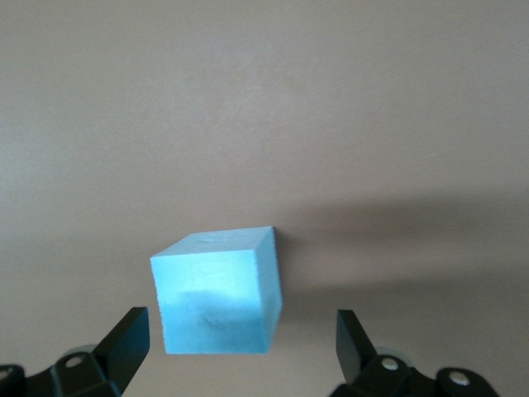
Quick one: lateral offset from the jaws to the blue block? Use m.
left 0.014 m
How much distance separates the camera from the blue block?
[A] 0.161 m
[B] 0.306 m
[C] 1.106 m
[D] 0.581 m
[A] 0.161 m
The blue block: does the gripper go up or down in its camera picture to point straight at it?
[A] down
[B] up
[B] up
